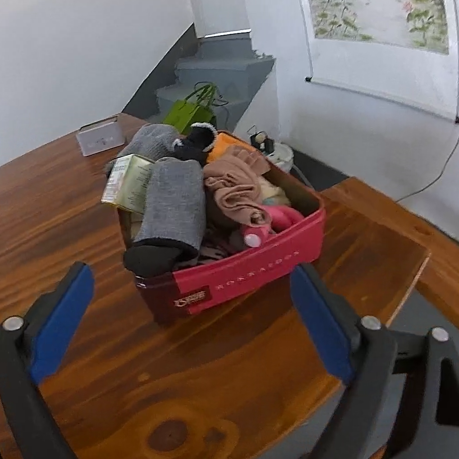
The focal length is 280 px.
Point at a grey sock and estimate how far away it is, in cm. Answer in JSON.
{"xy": [170, 235], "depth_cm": 20.1}
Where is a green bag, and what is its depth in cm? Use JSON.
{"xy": [185, 113], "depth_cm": 138.2}
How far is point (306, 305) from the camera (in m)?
0.089
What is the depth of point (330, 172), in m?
1.291
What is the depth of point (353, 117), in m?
1.035
